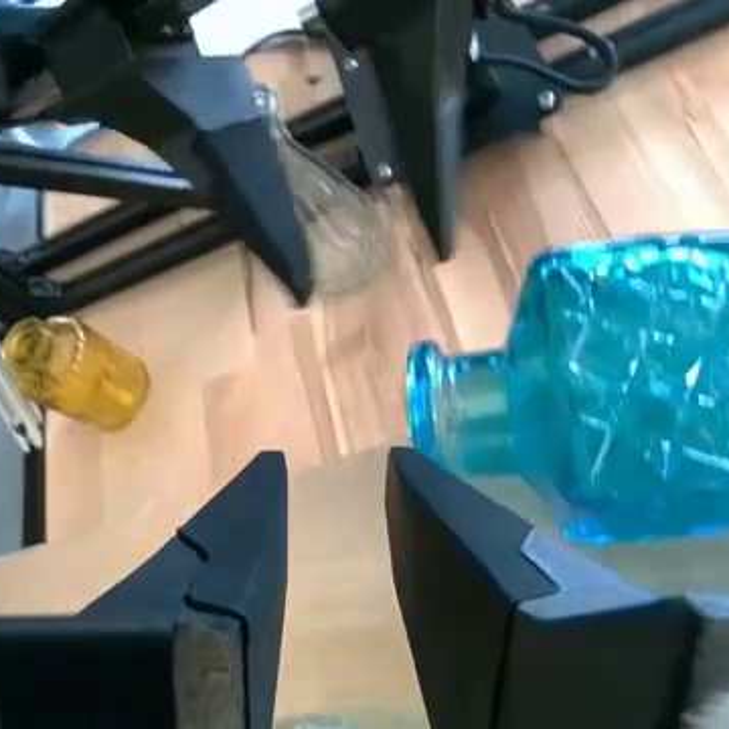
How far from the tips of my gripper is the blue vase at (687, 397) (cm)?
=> 9.2 cm
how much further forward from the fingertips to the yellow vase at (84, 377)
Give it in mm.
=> 308 mm
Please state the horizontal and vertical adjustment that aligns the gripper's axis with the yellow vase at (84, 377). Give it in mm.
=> left: 138 mm, down: 105 mm
